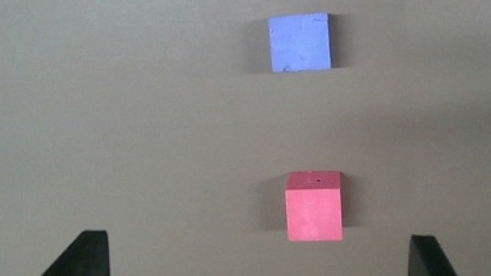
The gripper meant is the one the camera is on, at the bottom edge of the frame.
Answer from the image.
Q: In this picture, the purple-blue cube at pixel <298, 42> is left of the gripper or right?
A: right
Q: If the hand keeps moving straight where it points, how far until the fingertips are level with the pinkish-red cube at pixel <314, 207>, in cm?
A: 38.2 cm
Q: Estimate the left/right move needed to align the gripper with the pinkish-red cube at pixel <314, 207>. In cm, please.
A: right: 3.4 cm
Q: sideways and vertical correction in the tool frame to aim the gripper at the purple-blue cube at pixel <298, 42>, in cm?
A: right: 1.7 cm; up: 5.9 cm
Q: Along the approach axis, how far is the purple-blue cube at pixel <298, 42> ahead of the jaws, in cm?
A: 37.6 cm
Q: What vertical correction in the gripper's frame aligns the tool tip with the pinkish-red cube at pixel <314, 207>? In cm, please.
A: down: 11.9 cm
